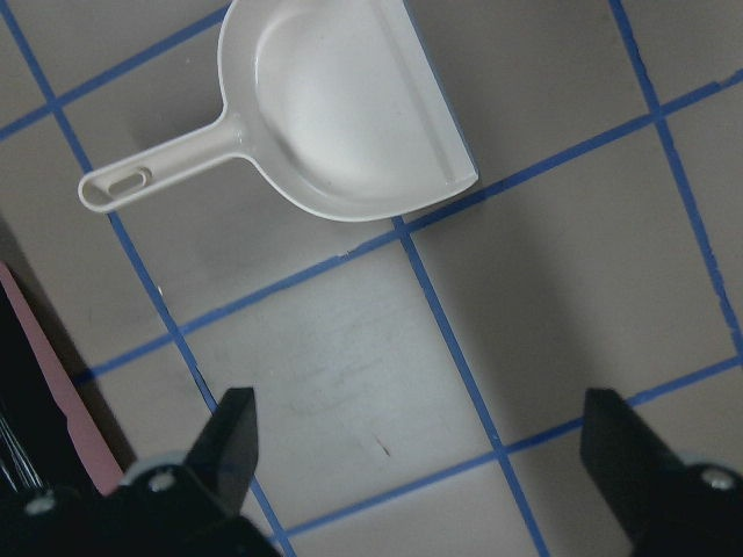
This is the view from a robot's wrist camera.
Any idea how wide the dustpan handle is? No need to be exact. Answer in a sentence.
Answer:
Side to side, the width of the dustpan handle is about 3 cm.
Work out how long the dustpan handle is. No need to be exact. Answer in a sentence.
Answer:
Based on the photo, the length of the dustpan handle is estimated at 15 cm.
